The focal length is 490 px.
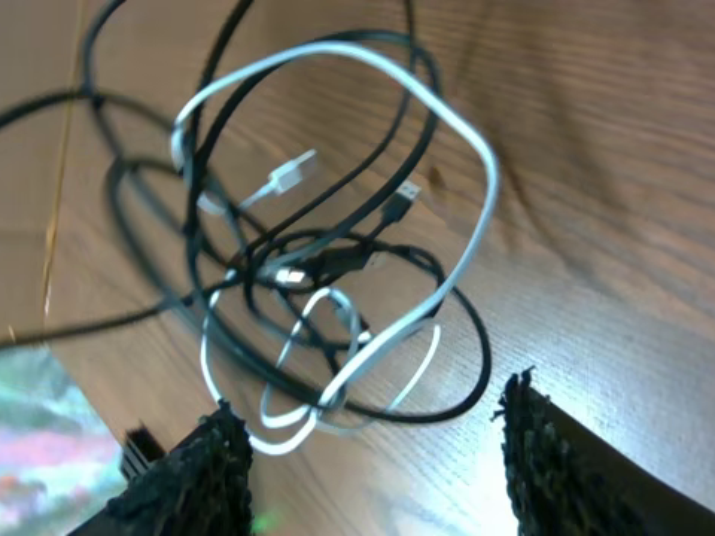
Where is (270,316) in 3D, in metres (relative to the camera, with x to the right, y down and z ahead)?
(-0.081, 0.045, 0.452)

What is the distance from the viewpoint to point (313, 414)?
16.32 inches

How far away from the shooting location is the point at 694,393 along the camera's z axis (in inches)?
9.58

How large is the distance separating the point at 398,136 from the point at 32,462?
1015mm

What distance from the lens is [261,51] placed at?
44.7cm

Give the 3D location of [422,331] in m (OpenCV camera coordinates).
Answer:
(0.046, 0.045, 0.346)

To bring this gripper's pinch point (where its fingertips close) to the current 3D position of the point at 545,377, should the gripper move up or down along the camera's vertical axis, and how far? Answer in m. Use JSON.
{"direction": "down", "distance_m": 0.032}

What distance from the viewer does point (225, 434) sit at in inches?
3.59

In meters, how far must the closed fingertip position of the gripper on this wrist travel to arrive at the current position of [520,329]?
0.229

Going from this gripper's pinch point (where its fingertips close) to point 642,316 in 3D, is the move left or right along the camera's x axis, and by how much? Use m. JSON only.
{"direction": "right", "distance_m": 0.153}

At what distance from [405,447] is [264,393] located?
6.33 inches

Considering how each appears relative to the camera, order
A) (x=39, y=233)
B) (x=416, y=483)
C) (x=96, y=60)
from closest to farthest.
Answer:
(x=416, y=483), (x=96, y=60), (x=39, y=233)

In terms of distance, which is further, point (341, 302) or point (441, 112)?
point (341, 302)

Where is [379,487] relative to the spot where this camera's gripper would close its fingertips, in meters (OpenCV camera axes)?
(0.017, 0.137, 0.282)

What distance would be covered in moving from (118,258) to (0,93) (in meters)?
0.295

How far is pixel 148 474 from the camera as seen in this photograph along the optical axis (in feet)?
0.230

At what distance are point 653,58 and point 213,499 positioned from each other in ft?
0.940

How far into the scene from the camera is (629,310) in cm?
26.1

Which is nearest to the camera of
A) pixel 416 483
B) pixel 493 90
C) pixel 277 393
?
pixel 493 90

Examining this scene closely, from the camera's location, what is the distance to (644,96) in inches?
9.95

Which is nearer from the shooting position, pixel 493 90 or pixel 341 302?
pixel 493 90

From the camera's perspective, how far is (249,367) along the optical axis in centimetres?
47.2

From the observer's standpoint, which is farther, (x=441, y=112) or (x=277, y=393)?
(x=277, y=393)

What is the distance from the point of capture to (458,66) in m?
0.321

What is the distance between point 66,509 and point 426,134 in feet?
3.841

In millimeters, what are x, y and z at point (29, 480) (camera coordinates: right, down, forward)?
(-654, 423, 955)

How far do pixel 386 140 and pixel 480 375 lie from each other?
0.181 meters
